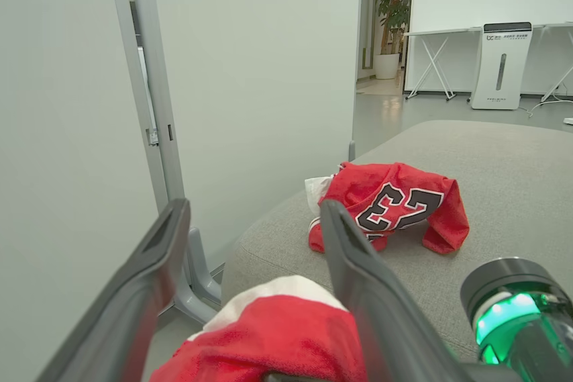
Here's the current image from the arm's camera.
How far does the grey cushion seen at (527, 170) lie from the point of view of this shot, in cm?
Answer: 64.1 cm
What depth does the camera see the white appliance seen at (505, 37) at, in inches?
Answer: 92.6 in
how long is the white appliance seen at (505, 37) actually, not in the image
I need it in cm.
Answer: 62.9 cm
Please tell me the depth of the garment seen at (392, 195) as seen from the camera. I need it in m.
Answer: 0.431 m
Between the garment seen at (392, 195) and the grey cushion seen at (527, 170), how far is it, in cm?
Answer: 42.7 cm
